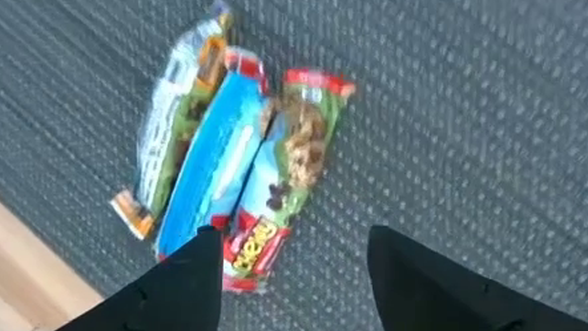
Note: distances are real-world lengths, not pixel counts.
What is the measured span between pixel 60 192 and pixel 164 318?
0.243 metres

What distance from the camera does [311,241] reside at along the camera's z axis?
241 millimetres

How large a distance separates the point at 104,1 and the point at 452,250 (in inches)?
9.39

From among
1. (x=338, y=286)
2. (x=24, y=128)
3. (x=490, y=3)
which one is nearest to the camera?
(x=490, y=3)

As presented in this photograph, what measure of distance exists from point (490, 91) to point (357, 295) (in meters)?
0.126

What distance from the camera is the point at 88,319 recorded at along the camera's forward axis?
59 mm

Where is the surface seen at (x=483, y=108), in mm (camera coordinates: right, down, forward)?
(92, -28, 218)

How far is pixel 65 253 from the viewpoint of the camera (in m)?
0.270

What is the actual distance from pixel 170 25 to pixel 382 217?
0.158 meters

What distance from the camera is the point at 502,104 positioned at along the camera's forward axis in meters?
0.217

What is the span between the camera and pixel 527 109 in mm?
215

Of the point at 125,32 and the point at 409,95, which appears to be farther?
the point at 125,32

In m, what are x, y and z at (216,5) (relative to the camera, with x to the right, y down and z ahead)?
(-0.041, -0.083, 0.223)

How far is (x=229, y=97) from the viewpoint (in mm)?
220

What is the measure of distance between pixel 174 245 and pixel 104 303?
0.581 ft

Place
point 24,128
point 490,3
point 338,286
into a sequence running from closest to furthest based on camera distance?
point 490,3 < point 338,286 < point 24,128

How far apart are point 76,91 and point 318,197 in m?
0.160

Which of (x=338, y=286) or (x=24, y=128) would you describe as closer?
(x=338, y=286)

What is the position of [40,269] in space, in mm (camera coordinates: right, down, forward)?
(-170, 69, 275)

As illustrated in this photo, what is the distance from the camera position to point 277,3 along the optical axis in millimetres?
229

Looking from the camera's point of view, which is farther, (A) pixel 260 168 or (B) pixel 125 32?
(B) pixel 125 32

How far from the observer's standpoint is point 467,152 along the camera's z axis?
0.222 metres

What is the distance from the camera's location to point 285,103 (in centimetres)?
21.5
